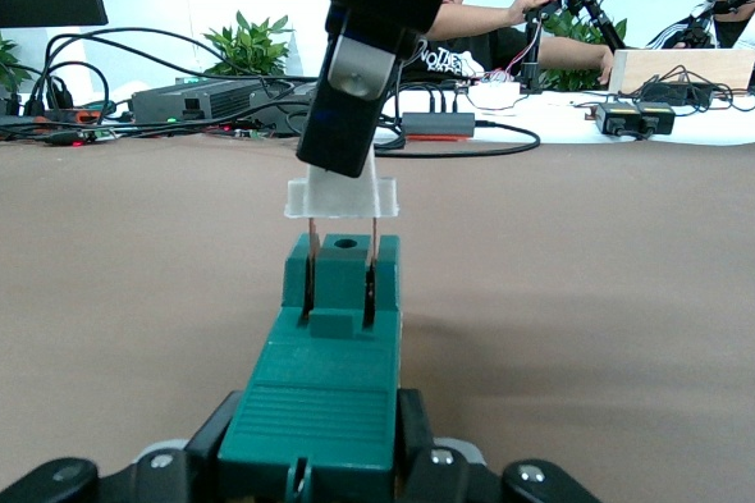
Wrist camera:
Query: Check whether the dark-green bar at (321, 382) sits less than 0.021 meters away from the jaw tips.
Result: No
